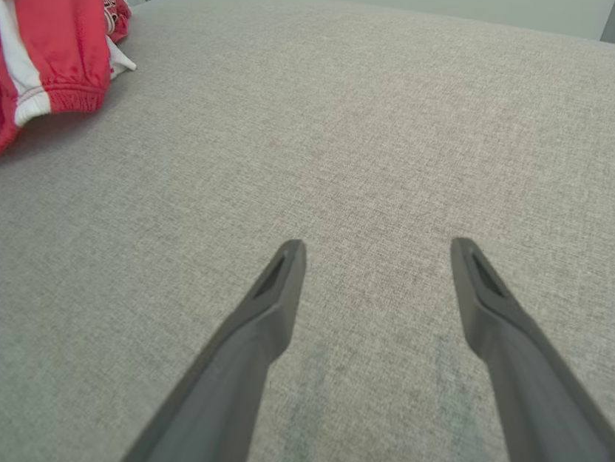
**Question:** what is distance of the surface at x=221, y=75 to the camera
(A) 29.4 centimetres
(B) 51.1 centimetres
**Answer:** A

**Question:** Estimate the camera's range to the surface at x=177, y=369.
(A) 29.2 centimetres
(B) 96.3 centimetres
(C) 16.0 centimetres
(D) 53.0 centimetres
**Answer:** C

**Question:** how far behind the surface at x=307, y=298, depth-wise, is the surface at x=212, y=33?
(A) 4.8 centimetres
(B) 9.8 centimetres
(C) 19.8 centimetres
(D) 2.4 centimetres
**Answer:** C

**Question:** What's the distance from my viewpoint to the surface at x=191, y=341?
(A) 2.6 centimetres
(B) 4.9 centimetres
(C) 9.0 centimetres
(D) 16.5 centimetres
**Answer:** D

